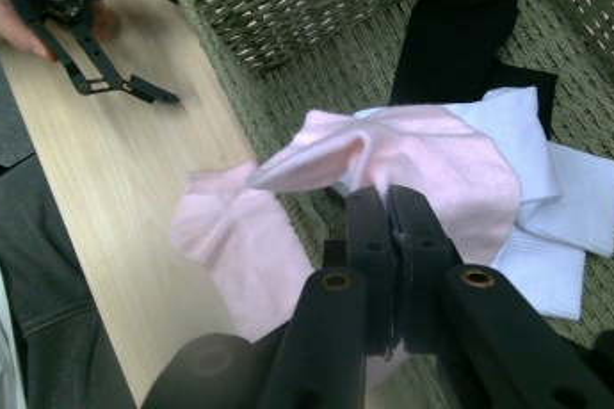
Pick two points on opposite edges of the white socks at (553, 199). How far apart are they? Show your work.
Real span ~ 15.0 cm
Endpoints: (521, 87), (581, 296)
Apparent span = sqrt((581 - 521)**2 + (296 - 87)**2) = 217 px
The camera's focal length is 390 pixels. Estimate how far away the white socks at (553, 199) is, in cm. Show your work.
Depth = focal length * real span / apparent span = 390 * 15.0 / 217 = 27.0 cm
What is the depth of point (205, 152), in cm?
32.5
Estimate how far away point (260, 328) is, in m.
0.298
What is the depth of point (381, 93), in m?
0.308
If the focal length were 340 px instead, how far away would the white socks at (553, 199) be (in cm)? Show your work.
Depth = focal length * real span / apparent span = 340 * 15.0 / 217 = 23.5 cm
